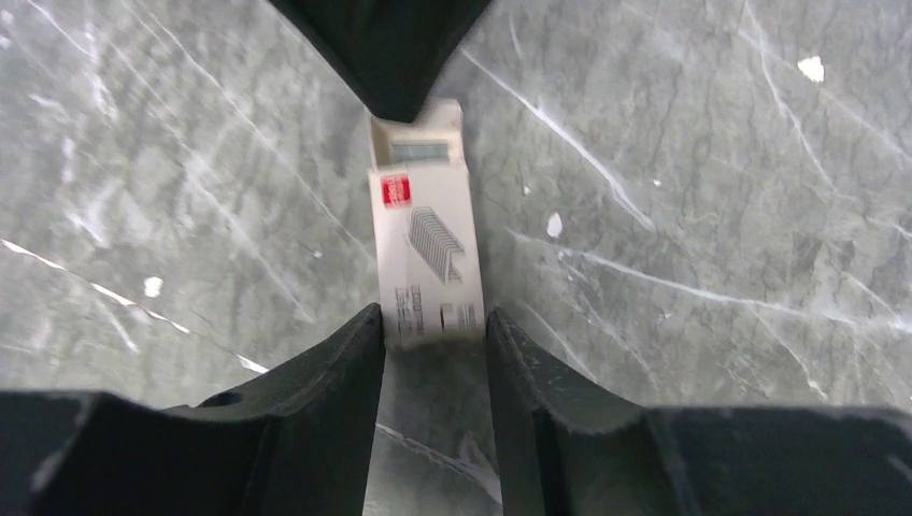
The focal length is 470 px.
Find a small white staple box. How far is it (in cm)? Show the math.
Location: (431, 301)
Edge pixels: (411, 125), (436, 342)
Apparent size = √((436 - 411)² + (342 - 125)²) = 218 px
Real size ≈ 6.7 cm
Distance from the camera = focal length · real size / apparent size = 470 · 6.7 / 218 = 14.4 cm
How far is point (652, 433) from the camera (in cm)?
3.4
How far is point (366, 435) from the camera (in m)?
0.11
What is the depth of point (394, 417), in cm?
15.2
